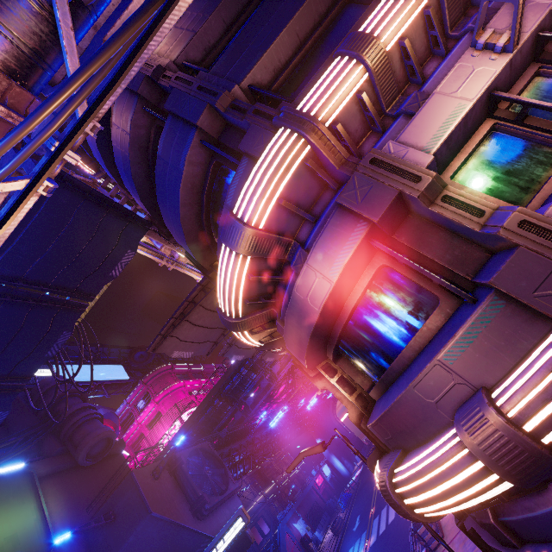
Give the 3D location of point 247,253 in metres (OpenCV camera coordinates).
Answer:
(-0.52, -0.42, 5.12)

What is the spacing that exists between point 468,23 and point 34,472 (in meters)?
28.5

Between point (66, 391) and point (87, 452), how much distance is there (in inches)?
507

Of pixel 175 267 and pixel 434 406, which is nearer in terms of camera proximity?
pixel 434 406

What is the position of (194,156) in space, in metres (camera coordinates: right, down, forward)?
(-1.95, -2.85, 6.59)

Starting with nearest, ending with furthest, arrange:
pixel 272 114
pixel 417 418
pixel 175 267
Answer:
pixel 417 418, pixel 272 114, pixel 175 267

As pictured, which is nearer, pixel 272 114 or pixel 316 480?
pixel 272 114

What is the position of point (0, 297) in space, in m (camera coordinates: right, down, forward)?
(-8.99, 0.72, 9.01)

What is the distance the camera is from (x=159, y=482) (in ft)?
59.1

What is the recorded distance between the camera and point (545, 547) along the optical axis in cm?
361

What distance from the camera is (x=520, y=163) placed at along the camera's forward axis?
14.2 ft

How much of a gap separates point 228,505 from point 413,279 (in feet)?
77.9

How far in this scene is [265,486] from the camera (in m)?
45.6

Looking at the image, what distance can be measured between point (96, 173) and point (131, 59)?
53.9 feet

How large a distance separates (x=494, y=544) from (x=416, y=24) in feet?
28.4

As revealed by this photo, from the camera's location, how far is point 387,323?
4727mm

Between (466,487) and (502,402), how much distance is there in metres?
1.20

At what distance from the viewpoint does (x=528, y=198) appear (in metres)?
4.15

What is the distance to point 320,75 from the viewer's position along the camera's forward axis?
218 inches

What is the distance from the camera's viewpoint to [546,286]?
2.94m

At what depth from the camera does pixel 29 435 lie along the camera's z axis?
20.0m

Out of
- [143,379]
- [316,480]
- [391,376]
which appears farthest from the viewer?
[143,379]

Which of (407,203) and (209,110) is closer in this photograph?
(407,203)
